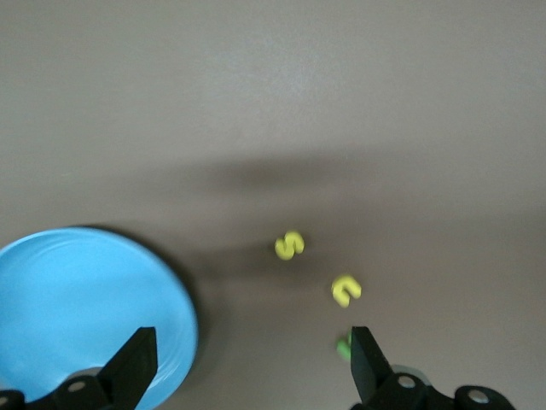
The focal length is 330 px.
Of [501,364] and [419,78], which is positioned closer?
[419,78]

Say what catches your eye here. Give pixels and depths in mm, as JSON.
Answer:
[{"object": "blue plate", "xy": [78, 302], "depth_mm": 312}]

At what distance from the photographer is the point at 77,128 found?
27.8 centimetres

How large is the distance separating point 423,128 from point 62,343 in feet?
1.298

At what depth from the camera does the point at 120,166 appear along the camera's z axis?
0.287 meters

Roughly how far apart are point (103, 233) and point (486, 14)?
0.369 m

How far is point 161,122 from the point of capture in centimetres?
28.0

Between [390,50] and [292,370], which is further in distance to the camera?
[292,370]

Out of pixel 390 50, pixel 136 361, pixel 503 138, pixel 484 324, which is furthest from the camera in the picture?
pixel 484 324

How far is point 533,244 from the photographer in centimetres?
31.9

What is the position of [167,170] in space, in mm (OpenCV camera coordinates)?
(-95, -34, 290)

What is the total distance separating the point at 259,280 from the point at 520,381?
307 mm

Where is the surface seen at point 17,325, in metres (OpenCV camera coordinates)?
(-0.244, 0.110, 0.310)

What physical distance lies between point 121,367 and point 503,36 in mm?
352

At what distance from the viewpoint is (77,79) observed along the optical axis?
269 mm

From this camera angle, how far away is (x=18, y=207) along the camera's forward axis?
293 mm

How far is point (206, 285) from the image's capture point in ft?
1.040

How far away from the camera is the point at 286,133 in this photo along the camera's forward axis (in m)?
0.286
